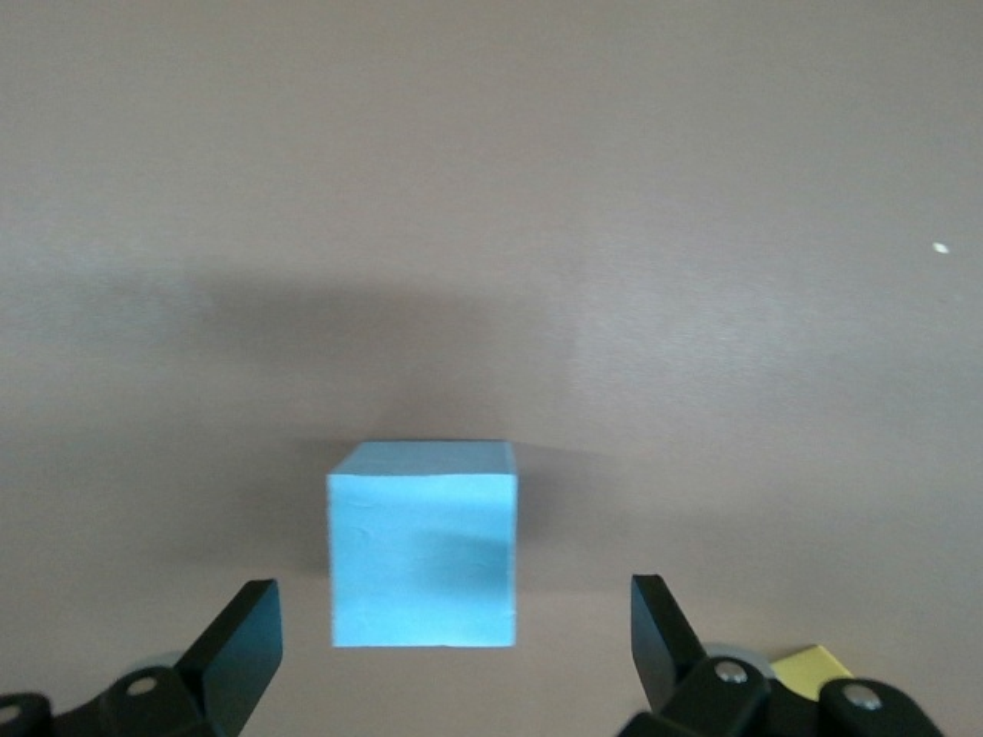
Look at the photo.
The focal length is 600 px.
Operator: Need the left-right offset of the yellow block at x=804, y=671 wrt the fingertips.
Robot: 14.3 centimetres right
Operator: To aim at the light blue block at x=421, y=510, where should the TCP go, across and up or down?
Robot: 1.3 centimetres left, 1.0 centimetres up
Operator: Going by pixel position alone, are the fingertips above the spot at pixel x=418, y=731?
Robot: Yes
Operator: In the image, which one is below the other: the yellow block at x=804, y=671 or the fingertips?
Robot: The yellow block at x=804, y=671
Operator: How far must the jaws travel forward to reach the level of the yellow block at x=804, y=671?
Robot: Approximately 7.7 centimetres
